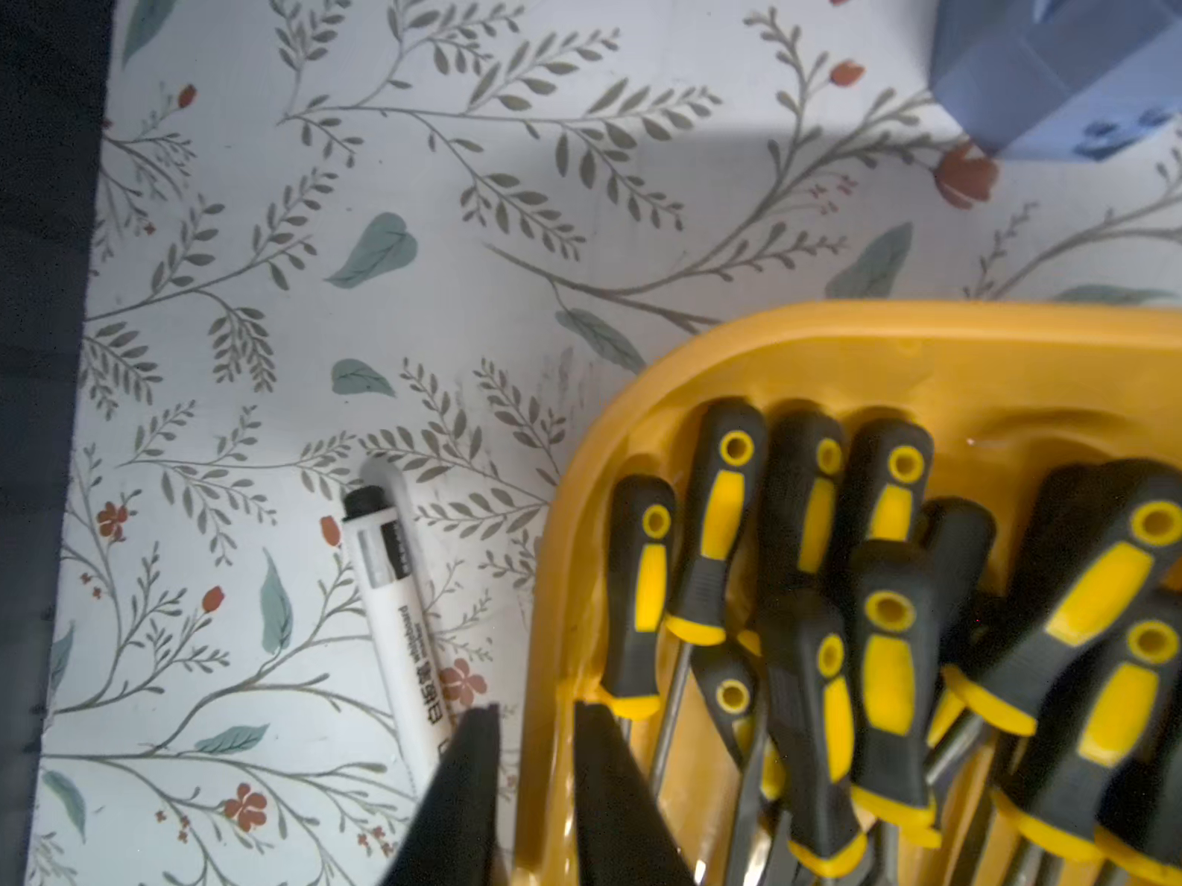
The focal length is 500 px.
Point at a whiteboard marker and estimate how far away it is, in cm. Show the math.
Location: (373, 529)
Opposite edges: (374, 645), (428, 631)
Span in the image = sqrt((428 - 374)**2 + (645 - 631)**2) = 56 px
True span ~ 1.6 cm
Distance from the camera = focal length * true span / span in the image = 500 * 1.6 / 56 = 14.3 cm
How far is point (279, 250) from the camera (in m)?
0.170
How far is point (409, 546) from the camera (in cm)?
16.3
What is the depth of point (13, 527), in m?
0.176
